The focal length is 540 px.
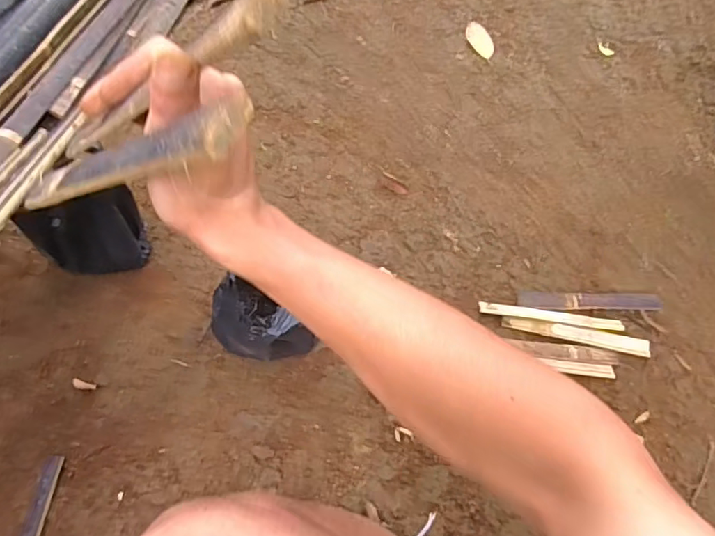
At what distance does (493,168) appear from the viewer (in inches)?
38.69

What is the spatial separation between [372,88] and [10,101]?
0.659 meters

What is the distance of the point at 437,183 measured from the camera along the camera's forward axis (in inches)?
37.68

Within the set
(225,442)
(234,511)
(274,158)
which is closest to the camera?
(234,511)

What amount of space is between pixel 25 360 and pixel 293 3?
0.880 metres

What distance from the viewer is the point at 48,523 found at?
0.666 metres

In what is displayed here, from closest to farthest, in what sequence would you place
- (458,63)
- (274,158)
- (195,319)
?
(195,319) → (274,158) → (458,63)

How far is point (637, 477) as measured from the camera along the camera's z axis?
259mm

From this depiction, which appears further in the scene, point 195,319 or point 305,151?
point 305,151

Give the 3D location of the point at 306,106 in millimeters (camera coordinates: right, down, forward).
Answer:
(-98, -309, 1036)

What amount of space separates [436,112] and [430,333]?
2.655 feet

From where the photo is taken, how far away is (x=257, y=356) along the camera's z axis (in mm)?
722

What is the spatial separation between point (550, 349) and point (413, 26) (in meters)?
0.742

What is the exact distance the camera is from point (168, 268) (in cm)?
85.2

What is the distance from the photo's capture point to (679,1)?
1252 millimetres

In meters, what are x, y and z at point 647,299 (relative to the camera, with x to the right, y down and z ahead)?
(0.440, 0.048, 0.851)

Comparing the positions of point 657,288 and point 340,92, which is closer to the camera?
point 657,288

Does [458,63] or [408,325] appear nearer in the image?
[408,325]

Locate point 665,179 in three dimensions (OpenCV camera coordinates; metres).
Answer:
(0.538, -0.156, 0.978)

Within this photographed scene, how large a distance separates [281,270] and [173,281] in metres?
0.594

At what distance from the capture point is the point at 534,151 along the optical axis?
100.4cm

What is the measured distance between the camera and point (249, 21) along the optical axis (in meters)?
1.115

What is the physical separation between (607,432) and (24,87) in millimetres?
1066
